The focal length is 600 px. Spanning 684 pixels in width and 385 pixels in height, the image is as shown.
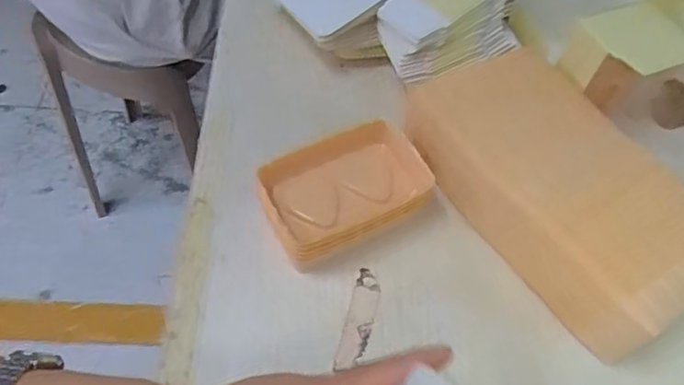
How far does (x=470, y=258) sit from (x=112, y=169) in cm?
107.4

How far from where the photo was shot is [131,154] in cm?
131.0

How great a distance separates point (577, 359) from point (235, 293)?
208mm

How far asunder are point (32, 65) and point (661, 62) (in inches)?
55.69

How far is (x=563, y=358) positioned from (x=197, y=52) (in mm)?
629

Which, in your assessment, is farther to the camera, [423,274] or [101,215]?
[101,215]

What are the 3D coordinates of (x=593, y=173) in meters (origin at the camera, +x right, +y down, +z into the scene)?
(0.147, -0.011, 0.351)

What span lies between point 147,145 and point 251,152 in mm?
959

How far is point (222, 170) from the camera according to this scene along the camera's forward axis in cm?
42.2

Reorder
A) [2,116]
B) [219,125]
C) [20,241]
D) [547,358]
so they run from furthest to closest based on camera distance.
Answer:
[2,116] → [20,241] → [219,125] → [547,358]

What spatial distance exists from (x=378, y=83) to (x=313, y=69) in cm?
5.2

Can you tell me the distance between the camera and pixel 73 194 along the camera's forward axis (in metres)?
1.24

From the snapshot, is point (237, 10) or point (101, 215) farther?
point (101, 215)

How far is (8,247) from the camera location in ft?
3.92

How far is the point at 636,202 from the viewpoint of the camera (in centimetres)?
34.5

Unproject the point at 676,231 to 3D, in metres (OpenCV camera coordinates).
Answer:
(0.189, 0.022, 0.340)

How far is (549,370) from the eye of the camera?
35.2 cm

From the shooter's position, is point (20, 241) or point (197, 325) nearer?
point (197, 325)

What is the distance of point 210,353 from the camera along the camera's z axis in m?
0.36

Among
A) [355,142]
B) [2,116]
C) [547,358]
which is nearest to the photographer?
[547,358]

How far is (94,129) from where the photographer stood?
4.368 feet

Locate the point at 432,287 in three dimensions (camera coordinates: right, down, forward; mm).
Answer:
(57, 60, 379)

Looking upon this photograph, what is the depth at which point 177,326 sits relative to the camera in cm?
35.5
